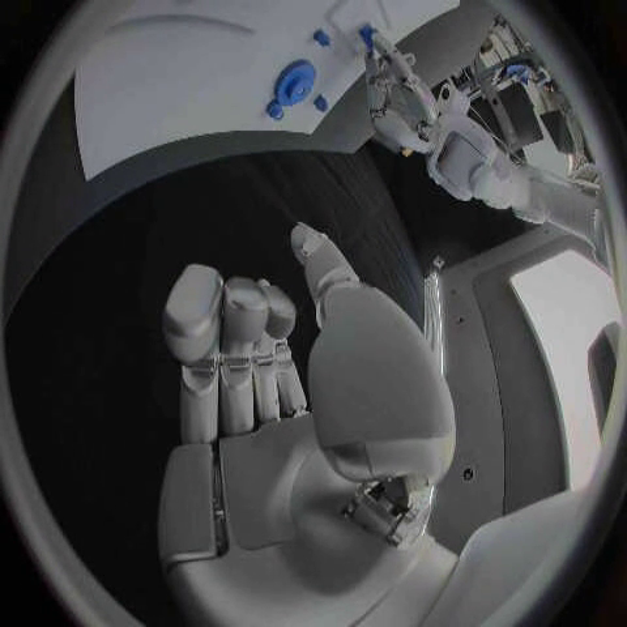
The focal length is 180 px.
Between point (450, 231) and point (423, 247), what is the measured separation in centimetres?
48.4

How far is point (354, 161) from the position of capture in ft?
5.115

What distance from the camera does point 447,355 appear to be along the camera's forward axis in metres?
1.675

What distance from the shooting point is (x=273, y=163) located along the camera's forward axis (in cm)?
84.2

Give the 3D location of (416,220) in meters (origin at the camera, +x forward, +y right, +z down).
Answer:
(2.297, 1.668, -1.157)

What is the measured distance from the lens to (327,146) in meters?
0.432

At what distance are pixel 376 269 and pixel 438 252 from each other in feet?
6.117

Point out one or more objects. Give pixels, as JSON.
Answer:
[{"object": "blue disc", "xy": [293, 81]}, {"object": "board", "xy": [182, 67]}]

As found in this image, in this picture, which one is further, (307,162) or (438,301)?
(438,301)

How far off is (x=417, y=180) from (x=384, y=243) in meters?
1.394

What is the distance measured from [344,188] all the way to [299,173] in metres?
0.481

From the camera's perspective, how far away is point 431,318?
2.091m

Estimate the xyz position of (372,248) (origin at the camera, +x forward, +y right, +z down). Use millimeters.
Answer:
(1400, 545, -436)

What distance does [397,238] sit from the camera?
1.942 m

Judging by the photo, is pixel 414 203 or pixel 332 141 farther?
pixel 414 203

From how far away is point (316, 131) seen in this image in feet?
1.057

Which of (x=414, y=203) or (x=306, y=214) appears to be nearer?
(x=306, y=214)

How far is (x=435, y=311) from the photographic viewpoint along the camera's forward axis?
2094 millimetres
